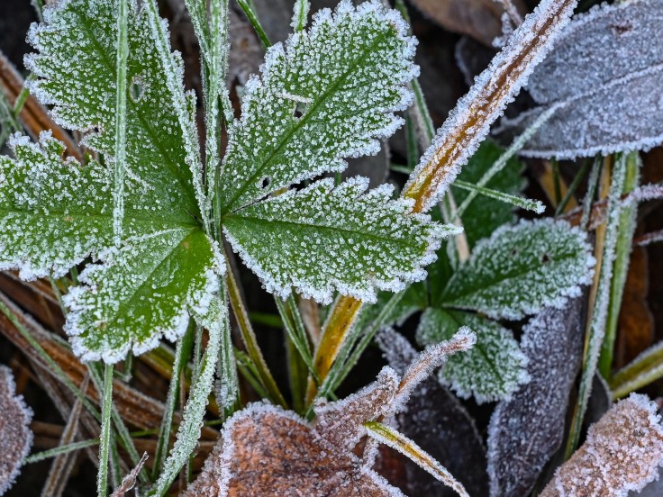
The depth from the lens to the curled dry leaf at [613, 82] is 186 mm.
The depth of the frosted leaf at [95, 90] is 165 mm.
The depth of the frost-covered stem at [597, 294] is 188 mm.
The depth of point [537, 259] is 190 mm.
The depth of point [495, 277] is 193 mm.
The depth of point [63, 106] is 164 mm.
